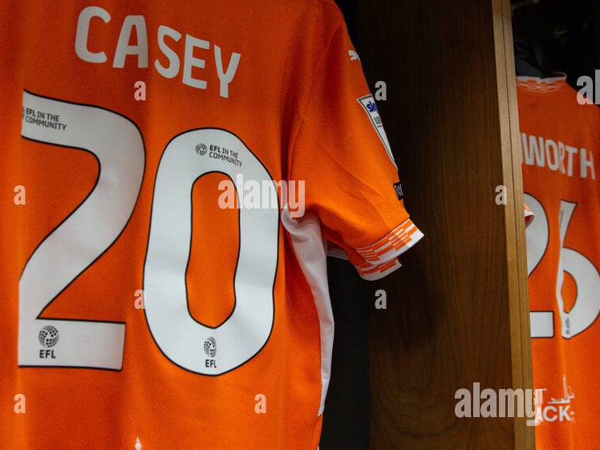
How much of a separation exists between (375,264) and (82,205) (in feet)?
1.32

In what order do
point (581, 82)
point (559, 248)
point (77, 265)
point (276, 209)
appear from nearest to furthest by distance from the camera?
point (77, 265) → point (276, 209) → point (559, 248) → point (581, 82)

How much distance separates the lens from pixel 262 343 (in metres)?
0.86

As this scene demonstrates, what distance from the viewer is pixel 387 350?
1.22m

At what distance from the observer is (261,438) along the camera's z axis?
0.84 meters

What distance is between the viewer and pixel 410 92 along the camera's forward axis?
1.22m

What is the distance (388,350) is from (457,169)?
1.13ft

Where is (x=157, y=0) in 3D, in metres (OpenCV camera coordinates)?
(-0.18, -0.28, 0.83)

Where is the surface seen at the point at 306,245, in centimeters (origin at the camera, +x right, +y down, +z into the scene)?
(1, 3, 93)

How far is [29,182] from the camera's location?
2.34ft

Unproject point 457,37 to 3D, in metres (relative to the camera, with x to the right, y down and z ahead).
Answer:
(0.27, -0.32, 1.17)

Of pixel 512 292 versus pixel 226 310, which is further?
pixel 512 292

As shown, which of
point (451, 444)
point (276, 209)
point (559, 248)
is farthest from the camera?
point (559, 248)

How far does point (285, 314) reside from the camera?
0.92 metres

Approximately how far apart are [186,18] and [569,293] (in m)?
0.99

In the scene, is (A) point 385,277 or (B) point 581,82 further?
(B) point 581,82

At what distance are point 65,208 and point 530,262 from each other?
0.92m

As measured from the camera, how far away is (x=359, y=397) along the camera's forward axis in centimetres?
122

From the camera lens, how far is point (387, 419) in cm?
120

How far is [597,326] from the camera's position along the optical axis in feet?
4.76

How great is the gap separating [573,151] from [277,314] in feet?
2.96

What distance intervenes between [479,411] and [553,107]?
74 centimetres

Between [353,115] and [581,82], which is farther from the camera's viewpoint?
[581,82]
